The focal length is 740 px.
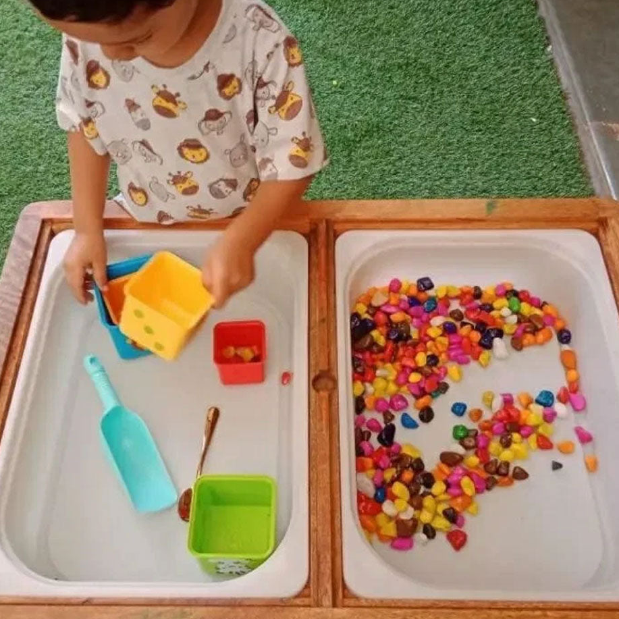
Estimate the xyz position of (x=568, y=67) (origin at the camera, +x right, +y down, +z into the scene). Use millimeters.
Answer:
(599, -558, 1731)

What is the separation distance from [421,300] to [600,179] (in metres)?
0.74

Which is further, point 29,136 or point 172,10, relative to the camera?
point 29,136

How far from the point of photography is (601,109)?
5.47 feet

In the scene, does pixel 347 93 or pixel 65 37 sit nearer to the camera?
pixel 65 37

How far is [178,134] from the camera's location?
2.80 feet

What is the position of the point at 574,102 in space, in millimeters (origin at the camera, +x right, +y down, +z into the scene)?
(595, -463, 1678)

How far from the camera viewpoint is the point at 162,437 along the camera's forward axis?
2.99ft

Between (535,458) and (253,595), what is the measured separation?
1.34ft

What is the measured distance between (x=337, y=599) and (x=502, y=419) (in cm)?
35

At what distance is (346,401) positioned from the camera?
83 centimetres

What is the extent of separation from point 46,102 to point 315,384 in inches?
45.3

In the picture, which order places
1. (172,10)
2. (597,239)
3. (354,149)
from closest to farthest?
(172,10) → (597,239) → (354,149)

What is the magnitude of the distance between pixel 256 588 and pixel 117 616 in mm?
130

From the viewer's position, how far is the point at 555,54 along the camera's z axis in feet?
5.77

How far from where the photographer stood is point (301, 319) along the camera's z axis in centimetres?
89

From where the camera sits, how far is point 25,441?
0.82m

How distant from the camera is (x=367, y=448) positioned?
35.4 inches

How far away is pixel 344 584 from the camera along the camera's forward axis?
70 cm

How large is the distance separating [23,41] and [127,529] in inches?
53.4

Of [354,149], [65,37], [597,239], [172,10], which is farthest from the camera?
[354,149]

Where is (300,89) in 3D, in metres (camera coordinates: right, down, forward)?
(-0.01, -0.24, 0.79)

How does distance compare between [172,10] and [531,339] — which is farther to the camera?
[531,339]
